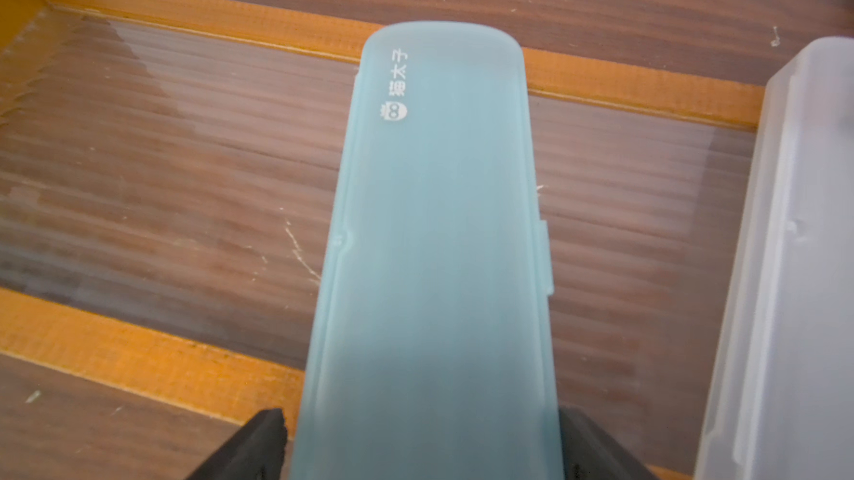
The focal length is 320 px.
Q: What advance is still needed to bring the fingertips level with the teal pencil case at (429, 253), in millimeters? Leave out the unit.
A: 40
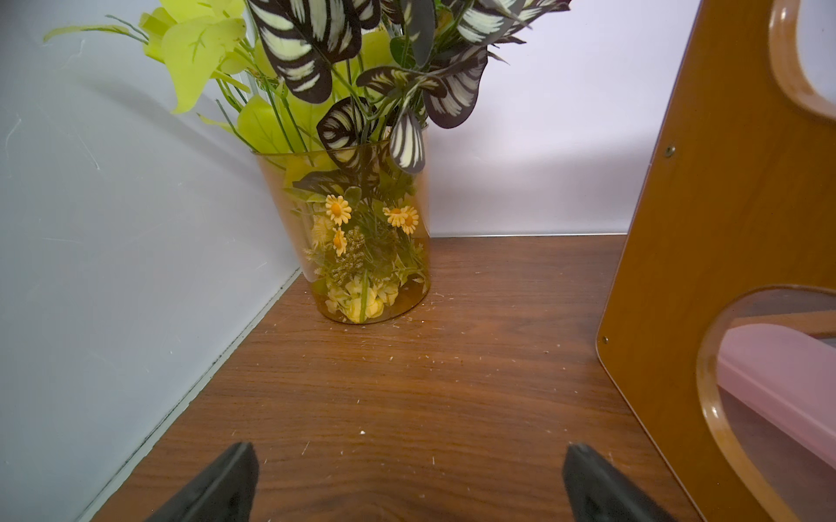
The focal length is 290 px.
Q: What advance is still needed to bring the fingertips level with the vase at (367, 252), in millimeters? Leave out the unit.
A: 203
